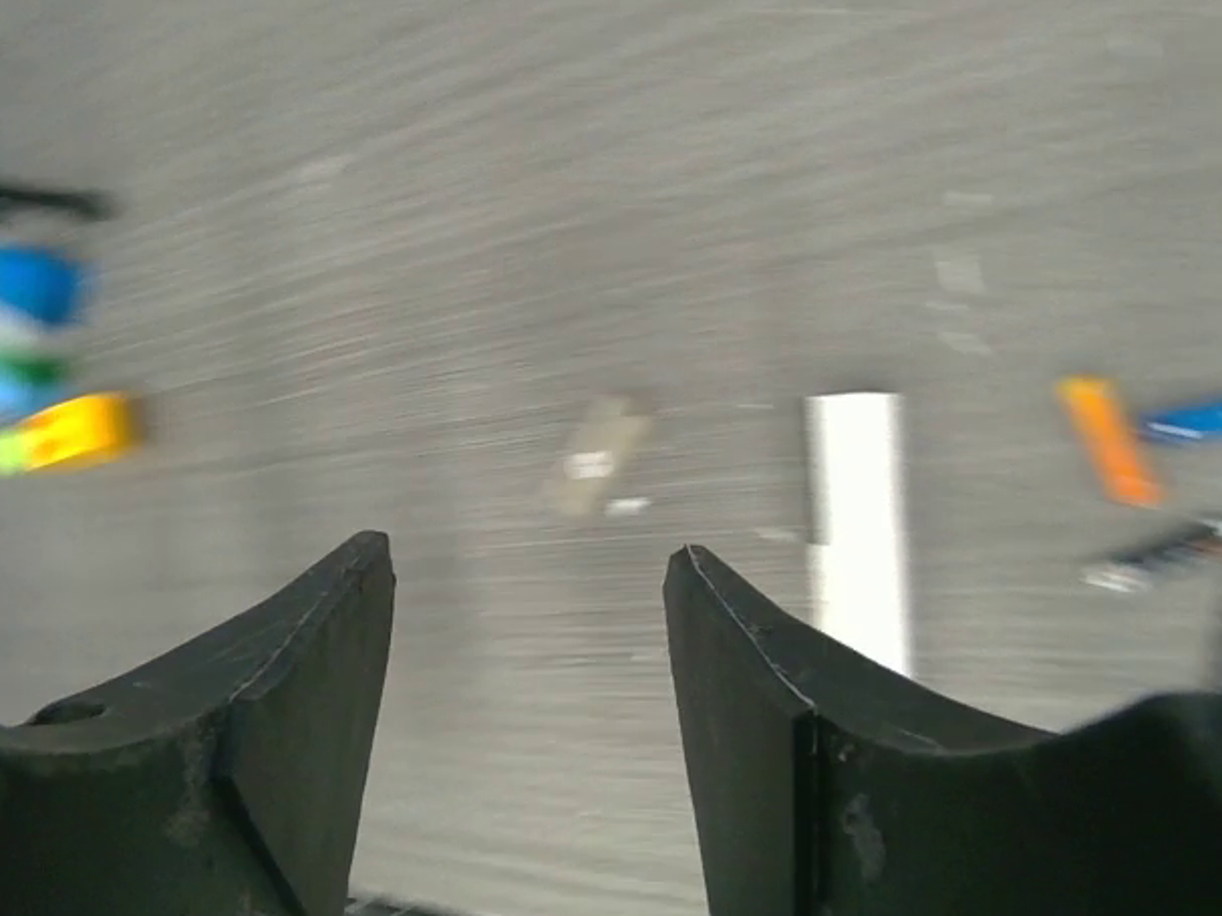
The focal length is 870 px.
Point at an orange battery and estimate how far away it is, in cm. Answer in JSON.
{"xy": [1088, 391], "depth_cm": 27.7}
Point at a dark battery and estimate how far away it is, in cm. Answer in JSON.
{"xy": [1212, 538], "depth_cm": 26.7}
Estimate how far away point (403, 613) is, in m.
0.43
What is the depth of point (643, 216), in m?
0.36
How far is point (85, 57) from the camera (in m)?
0.55
